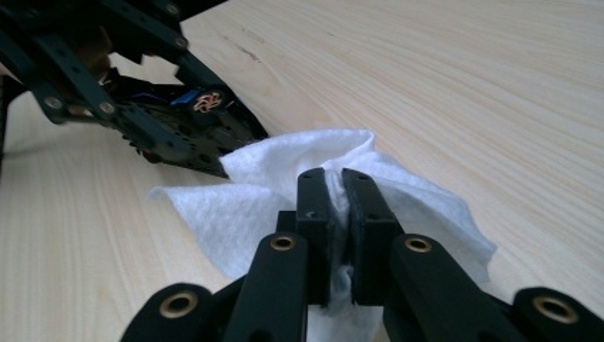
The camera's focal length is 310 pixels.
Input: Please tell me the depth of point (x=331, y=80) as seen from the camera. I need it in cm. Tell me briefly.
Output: 27.8 cm.
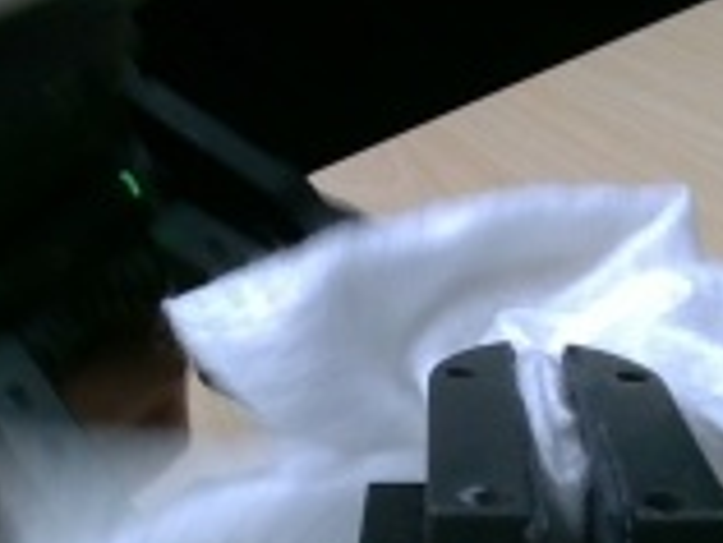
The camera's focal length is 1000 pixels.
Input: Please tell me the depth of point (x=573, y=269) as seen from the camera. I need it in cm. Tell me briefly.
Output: 13.8 cm.
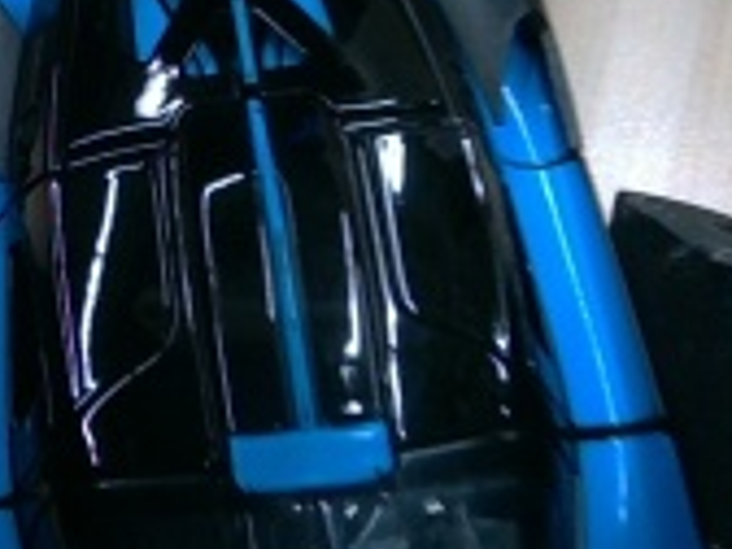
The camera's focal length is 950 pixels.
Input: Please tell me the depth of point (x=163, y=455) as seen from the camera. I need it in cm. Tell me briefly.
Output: 7.3 cm.
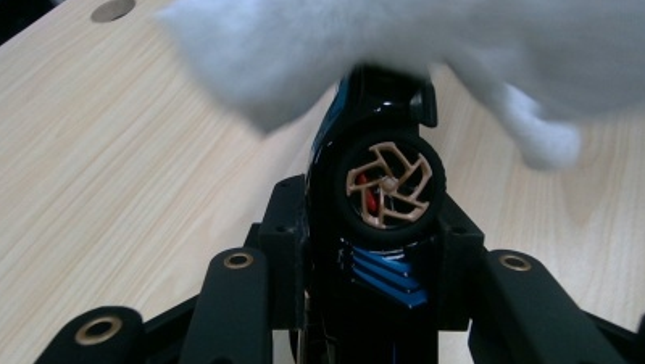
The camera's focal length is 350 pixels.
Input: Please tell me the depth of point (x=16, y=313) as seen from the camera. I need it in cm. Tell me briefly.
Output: 19.4 cm.
